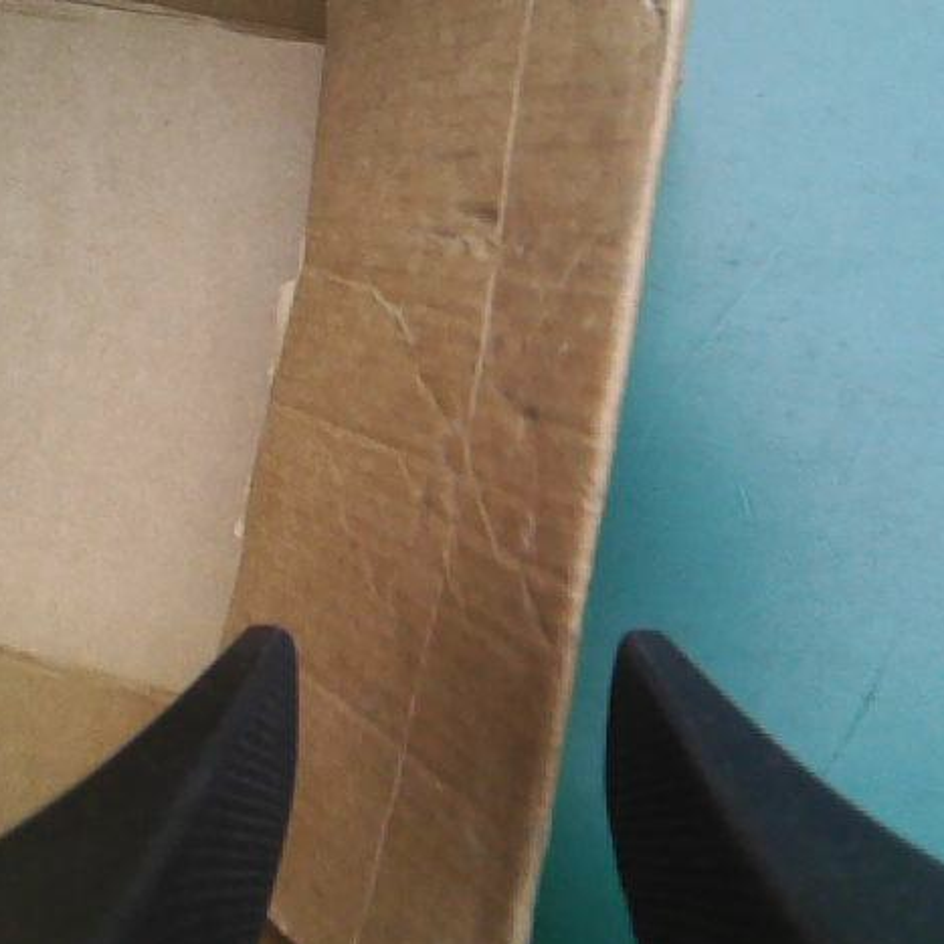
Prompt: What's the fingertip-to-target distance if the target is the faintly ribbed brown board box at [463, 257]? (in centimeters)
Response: ~8 centimeters

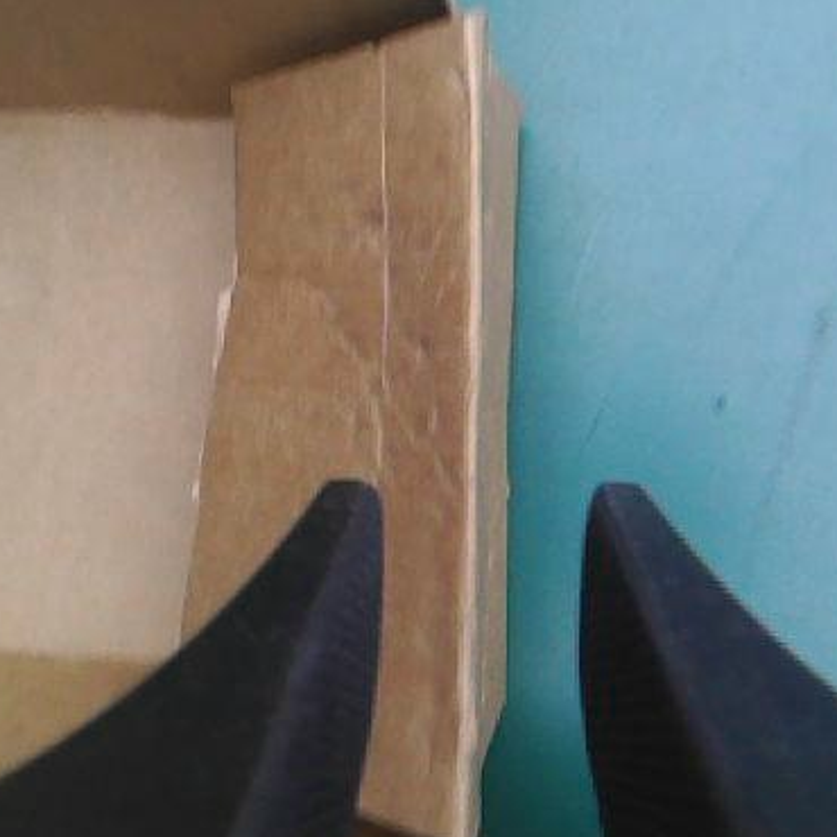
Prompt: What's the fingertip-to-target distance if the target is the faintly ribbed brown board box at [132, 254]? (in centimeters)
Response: ~26 centimeters

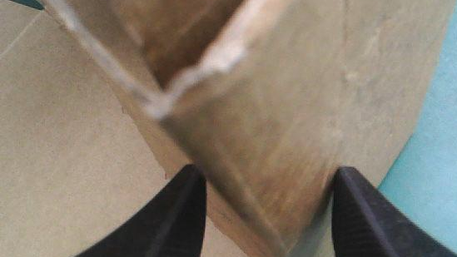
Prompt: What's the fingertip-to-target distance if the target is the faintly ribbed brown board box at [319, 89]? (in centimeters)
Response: ~5 centimeters

